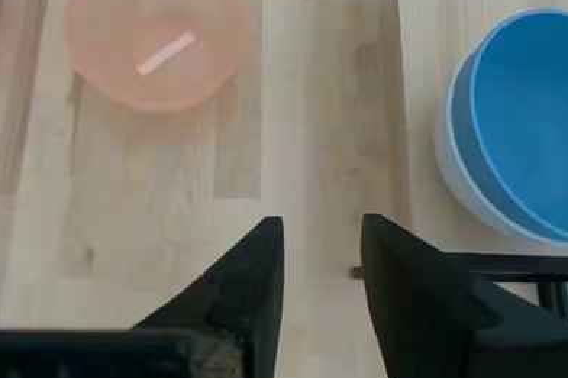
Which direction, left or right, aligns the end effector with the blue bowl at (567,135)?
Right

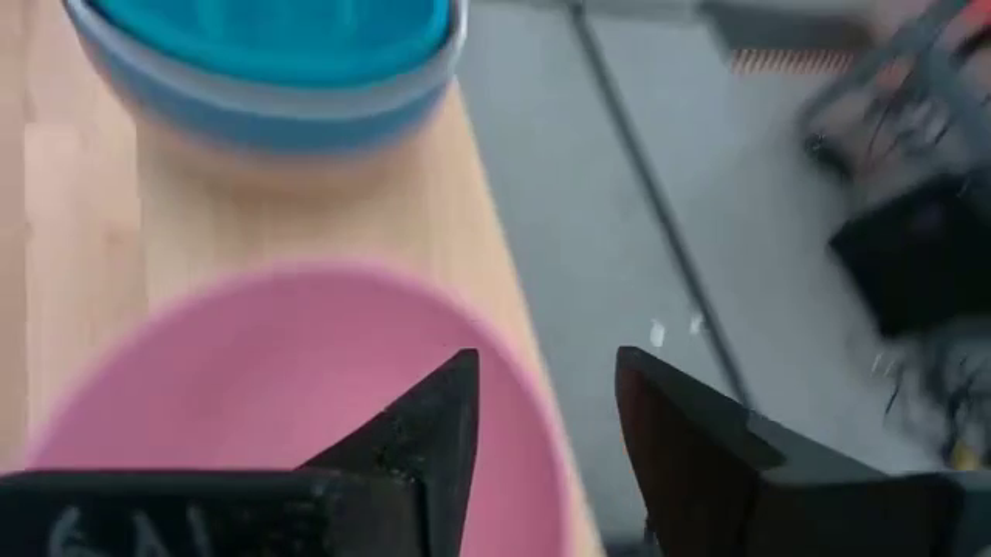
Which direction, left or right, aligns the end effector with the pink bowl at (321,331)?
Left

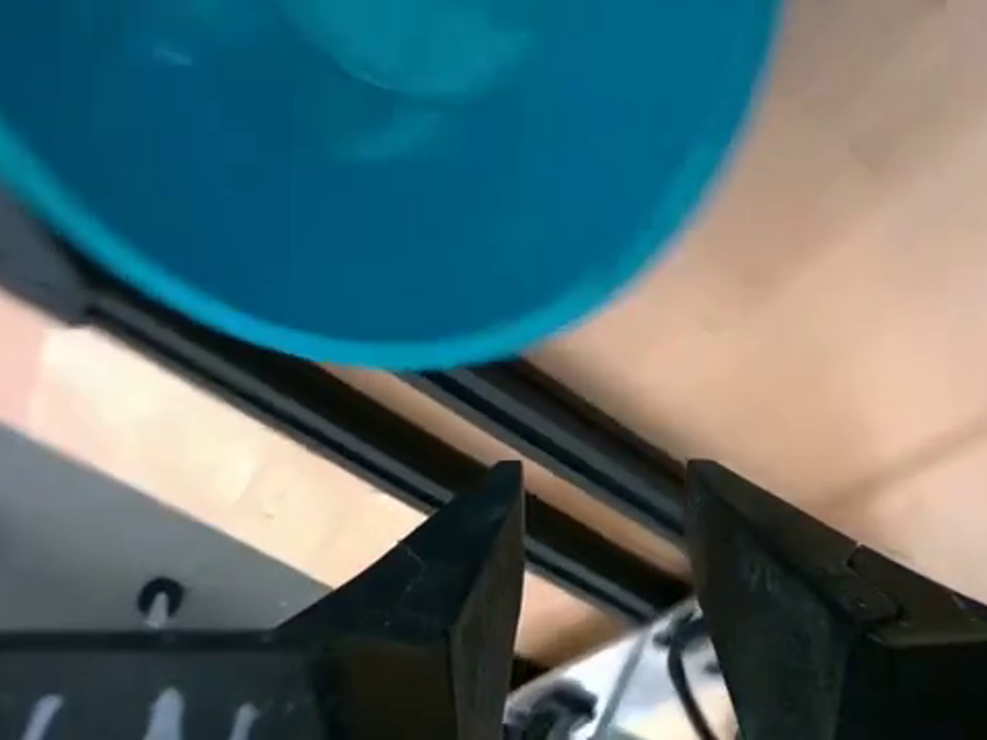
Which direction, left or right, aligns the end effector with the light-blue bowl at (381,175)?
Left

